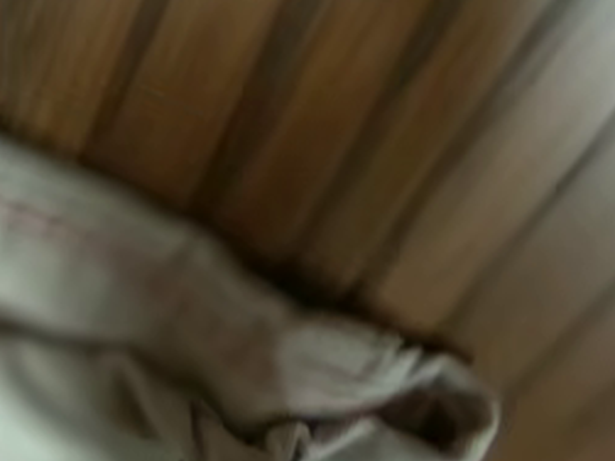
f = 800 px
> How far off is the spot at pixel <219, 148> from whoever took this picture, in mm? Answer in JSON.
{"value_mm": 73}
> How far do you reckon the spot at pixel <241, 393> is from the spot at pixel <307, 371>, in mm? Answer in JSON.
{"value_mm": 9}
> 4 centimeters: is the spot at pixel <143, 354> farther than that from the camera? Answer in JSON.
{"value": true}
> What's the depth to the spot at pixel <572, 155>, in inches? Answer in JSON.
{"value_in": 2.9}
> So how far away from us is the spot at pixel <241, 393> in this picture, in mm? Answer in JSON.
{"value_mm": 94}
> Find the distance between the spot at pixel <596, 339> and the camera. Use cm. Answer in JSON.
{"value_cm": 8.9}
